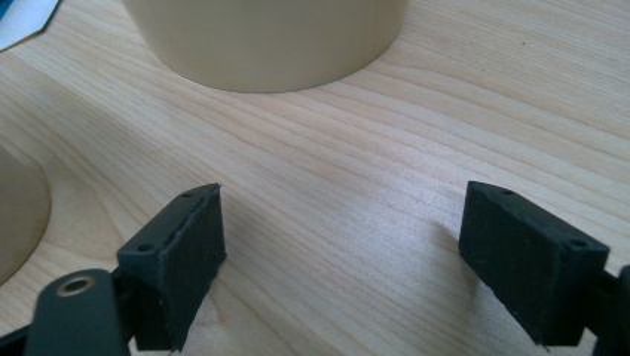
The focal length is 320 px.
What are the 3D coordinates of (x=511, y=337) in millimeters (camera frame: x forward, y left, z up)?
(90, -56, -45)

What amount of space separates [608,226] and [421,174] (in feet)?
0.20

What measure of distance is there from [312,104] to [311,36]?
27mm

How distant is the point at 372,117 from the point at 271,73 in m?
0.04

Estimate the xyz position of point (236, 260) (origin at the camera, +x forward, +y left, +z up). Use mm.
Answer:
(101, 24, -26)

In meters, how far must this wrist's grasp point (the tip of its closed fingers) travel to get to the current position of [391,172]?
0.02

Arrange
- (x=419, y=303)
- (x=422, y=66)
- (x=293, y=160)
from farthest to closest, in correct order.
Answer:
(x=422, y=66) → (x=293, y=160) → (x=419, y=303)

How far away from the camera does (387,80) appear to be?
0.14m

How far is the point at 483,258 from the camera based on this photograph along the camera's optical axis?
0.08 metres

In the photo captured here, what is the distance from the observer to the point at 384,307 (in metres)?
0.09

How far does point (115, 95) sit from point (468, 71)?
6.01 inches

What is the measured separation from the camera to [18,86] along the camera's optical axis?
0.454 ft

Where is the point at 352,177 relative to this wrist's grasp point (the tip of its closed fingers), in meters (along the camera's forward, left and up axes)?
(0.003, -0.005, 0.007)

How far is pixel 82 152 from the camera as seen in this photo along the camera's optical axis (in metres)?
0.12

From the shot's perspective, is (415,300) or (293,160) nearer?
(415,300)

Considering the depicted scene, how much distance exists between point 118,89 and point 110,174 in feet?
0.14

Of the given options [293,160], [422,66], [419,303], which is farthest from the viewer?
[422,66]

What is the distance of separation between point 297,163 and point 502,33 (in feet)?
0.40

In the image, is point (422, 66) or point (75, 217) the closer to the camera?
point (75, 217)

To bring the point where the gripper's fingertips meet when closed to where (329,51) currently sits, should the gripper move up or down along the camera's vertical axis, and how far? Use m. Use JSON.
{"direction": "up", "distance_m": 0.055}

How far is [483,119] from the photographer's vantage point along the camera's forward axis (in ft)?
0.42

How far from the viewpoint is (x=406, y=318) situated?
0.305ft

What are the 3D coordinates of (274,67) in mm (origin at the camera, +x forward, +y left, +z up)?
(123, 15, 42)

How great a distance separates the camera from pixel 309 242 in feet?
0.34

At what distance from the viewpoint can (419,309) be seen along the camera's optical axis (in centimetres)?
9.4

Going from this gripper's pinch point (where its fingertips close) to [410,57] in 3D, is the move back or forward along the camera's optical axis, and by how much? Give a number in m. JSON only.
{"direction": "forward", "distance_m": 0.033}

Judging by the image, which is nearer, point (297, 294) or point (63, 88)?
point (297, 294)
